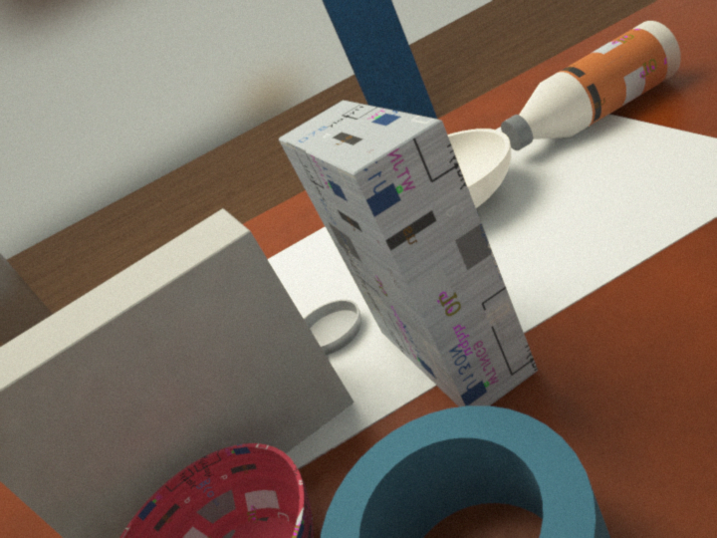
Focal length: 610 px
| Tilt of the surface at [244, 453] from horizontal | 81° |
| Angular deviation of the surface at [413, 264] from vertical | 0° |
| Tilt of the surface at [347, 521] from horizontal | 0° |
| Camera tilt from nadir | 62° |
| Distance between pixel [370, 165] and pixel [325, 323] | 23.4 centimetres |
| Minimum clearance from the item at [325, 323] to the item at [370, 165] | 1.9 centimetres |
